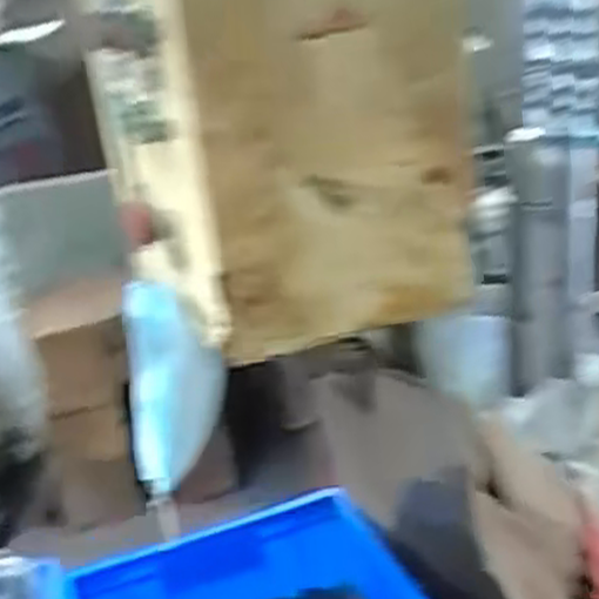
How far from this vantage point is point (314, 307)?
2.143 ft

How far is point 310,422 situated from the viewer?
89.91 inches

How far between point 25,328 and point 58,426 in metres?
0.281

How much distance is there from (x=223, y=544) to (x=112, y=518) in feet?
4.511

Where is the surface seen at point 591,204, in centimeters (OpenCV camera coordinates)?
(23.1, -7.5, 73.5)

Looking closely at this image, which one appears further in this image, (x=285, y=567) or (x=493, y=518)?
(x=285, y=567)

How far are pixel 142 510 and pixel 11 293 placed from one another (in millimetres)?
665

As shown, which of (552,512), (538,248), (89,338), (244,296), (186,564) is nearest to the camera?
(552,512)

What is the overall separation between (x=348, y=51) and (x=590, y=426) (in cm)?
31.4

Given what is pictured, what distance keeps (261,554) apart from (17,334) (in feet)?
5.332

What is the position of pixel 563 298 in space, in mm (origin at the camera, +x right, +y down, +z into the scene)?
(217, 0, 760)

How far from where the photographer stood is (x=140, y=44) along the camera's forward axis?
0.618 m

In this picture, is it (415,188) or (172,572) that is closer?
(415,188)

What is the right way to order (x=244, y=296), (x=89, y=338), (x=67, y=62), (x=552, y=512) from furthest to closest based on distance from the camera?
(x=67, y=62), (x=89, y=338), (x=244, y=296), (x=552, y=512)

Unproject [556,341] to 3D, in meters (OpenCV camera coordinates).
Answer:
(0.216, 0.035, 0.775)

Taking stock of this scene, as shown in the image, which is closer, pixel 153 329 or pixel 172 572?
pixel 153 329

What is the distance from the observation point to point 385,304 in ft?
2.163

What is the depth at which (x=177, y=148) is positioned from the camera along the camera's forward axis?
65.2cm

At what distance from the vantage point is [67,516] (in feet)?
7.468

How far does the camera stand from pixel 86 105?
2583 millimetres

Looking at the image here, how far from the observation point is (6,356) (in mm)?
2406

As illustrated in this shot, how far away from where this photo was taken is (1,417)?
2430mm

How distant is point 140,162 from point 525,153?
0.973 ft
